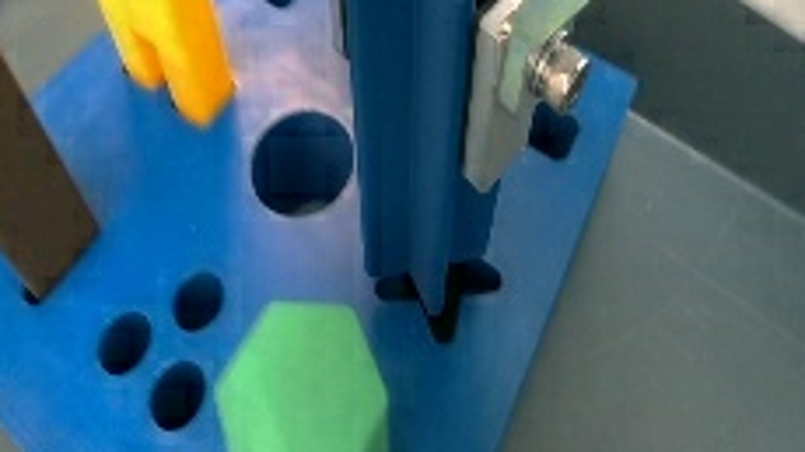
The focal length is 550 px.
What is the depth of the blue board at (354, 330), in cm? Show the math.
Physical size ≈ 17.6 cm
Endpoints: (85, 194), (510, 409)
Apparent size = √((510 − 85)² + (409 − 194)²) = 476 px
Depth = focal length × physical size ÷ apparent size = 550 × 17.6 ÷ 476 = 20.3 cm
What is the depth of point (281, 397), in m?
0.128
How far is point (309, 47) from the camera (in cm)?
25.9
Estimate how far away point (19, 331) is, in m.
0.192
